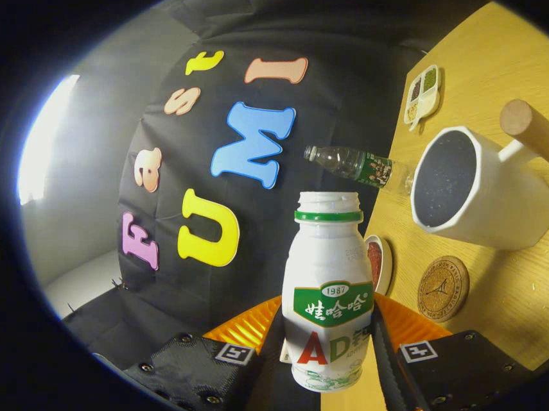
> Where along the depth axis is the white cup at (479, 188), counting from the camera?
60mm.
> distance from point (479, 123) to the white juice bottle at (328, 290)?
308mm.
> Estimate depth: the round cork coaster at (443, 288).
151mm.
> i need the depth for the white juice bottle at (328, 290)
91mm.
